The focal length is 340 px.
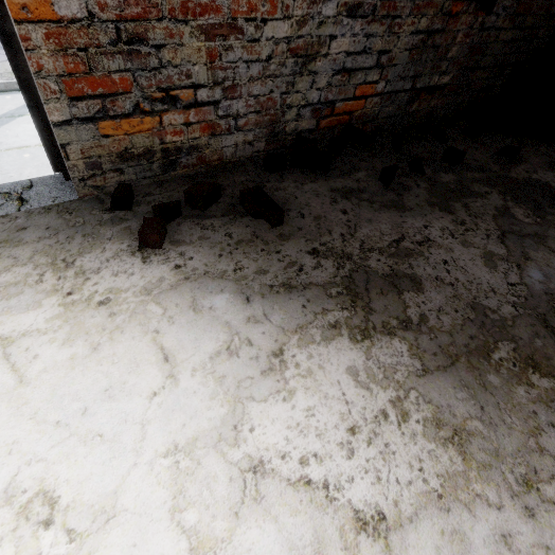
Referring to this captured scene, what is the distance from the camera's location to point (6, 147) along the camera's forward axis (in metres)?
4.26

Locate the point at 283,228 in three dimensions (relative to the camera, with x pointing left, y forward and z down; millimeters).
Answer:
(-31, 1848, -270)

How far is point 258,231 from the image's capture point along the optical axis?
181 centimetres

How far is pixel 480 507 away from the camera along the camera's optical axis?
3.41 feet

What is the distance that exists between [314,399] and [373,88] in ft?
7.56

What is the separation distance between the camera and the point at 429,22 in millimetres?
2371

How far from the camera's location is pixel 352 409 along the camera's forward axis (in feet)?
3.94

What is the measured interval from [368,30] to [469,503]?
8.22 feet

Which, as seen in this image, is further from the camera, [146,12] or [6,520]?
[146,12]

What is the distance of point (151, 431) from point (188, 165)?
1.55 metres

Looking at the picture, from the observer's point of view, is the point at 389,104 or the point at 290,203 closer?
the point at 290,203

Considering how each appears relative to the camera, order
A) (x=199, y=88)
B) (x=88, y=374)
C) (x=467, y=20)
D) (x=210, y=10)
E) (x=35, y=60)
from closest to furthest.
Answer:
1. (x=88, y=374)
2. (x=35, y=60)
3. (x=210, y=10)
4. (x=199, y=88)
5. (x=467, y=20)

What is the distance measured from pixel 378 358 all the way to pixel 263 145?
5.27 feet

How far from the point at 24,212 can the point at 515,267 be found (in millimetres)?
2583

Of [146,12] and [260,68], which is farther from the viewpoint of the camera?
[260,68]

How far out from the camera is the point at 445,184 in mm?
2366

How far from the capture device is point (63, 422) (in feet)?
3.51

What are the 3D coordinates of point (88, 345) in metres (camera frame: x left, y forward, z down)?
(0.70, 1.25, 0.25)

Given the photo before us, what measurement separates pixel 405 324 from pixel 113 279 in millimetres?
1289

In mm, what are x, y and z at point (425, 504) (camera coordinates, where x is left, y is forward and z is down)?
(-441, 1028, 679)

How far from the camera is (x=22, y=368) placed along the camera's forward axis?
46.1 inches

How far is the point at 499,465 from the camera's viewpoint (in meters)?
1.13

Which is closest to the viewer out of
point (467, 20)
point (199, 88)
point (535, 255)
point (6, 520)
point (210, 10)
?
point (6, 520)
